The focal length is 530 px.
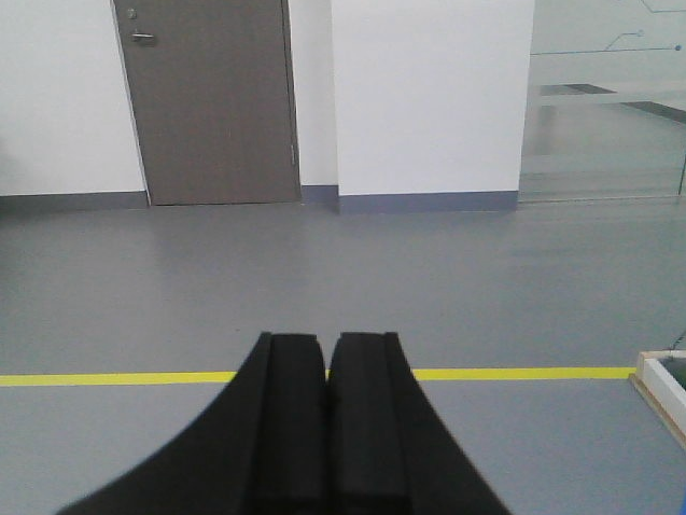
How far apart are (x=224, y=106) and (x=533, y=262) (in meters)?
1.810

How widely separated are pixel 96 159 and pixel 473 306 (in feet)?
7.626

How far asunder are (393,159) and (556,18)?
1.031 m

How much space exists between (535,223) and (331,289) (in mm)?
1172

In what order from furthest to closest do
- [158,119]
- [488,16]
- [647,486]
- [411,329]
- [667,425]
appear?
[158,119], [488,16], [411,329], [667,425], [647,486]

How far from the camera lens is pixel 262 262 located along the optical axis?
2.373m

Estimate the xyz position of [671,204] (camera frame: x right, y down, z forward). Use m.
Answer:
(1.700, -0.278, 2.810)

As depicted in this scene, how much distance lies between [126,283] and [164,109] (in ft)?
3.843

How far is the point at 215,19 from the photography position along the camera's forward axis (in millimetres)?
2734

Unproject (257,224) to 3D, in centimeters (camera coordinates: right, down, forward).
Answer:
(-45.2, -17.4, 280.0)

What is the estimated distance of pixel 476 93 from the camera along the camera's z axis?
262.8cm

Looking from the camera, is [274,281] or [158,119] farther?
[158,119]

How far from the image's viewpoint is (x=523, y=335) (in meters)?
1.762

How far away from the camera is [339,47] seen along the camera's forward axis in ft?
8.366

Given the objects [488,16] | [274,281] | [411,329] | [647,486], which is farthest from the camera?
[488,16]

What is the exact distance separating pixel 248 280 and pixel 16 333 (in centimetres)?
84.6

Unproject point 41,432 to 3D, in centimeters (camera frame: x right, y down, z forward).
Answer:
(-80.1, 46.5, 142.7)

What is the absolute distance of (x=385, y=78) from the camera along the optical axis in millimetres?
2607

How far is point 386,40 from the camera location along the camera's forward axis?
2.534 metres

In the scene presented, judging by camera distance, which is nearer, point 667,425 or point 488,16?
point 667,425

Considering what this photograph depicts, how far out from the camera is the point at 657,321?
1815 mm

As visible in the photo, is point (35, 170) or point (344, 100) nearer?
point (344, 100)

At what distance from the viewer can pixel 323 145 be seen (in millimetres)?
2983
